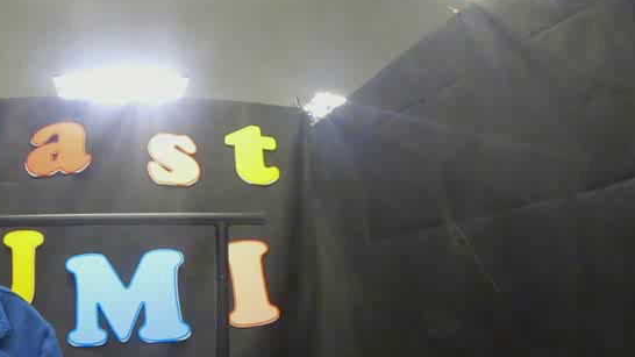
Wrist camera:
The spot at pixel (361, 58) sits 346 centimeters from the camera.
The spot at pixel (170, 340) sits 96 centimeters from the camera.
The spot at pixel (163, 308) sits 100 centimeters from the camera.
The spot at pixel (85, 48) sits 250 centimeters from the camera.
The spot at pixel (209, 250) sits 119 centimeters from the camera.
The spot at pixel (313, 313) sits 126 centimeters from the camera.
